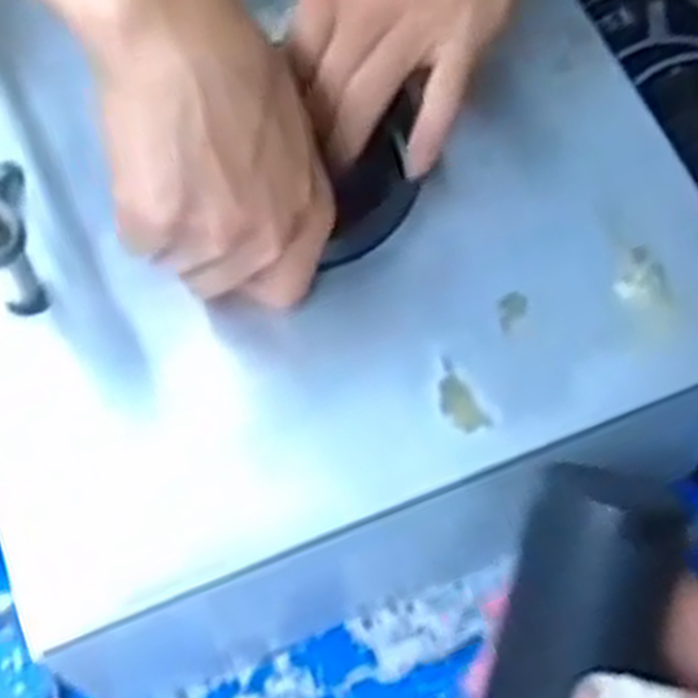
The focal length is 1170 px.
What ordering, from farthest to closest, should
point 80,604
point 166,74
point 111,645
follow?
point 111,645
point 80,604
point 166,74

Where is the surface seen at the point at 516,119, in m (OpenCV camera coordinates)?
(0.073, -0.099, 0.499)

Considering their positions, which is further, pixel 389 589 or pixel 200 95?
pixel 389 589

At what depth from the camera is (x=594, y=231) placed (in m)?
0.472

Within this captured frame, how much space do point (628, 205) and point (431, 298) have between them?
9.5cm

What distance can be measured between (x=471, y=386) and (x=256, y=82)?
0.457 ft

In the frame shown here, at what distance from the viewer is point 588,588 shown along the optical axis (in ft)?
1.264

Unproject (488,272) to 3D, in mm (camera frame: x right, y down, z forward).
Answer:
(56, -31, 464)

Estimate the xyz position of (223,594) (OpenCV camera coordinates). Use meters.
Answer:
(-0.059, 0.116, 0.564)

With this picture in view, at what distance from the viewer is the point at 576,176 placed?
0.487 metres

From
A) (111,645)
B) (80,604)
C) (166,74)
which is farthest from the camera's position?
(111,645)

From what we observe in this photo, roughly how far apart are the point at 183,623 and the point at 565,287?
0.808 ft

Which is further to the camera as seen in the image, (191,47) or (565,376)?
(565,376)

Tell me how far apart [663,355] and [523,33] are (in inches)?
6.43

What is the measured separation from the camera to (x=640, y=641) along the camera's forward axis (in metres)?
0.386

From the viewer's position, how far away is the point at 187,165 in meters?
0.378

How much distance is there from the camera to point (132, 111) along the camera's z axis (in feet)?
1.241

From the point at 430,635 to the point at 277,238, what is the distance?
0.801 ft

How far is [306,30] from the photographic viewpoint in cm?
46.0

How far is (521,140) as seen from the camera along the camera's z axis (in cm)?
49.4

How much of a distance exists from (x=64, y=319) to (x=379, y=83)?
0.509ft

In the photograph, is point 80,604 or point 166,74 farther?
point 80,604

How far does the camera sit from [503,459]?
43.5 centimetres
